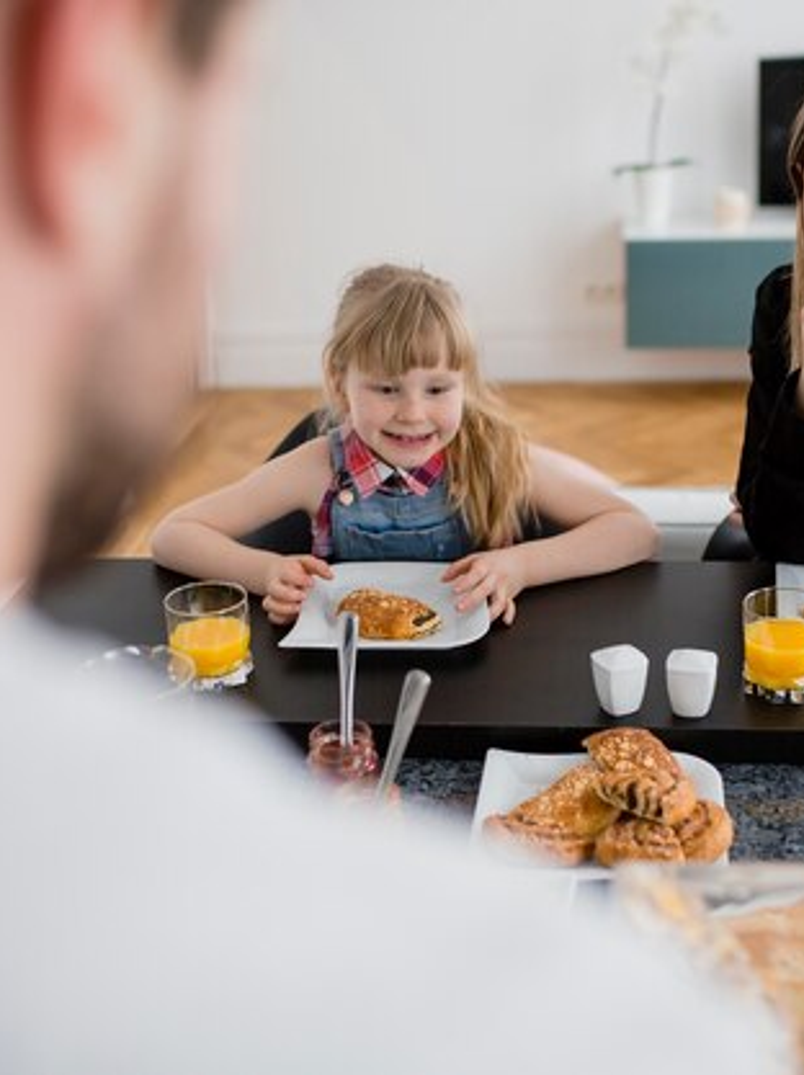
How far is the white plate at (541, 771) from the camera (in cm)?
138.8
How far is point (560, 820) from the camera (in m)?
1.280
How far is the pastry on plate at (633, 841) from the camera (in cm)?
123.3
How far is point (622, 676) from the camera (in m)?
1.464
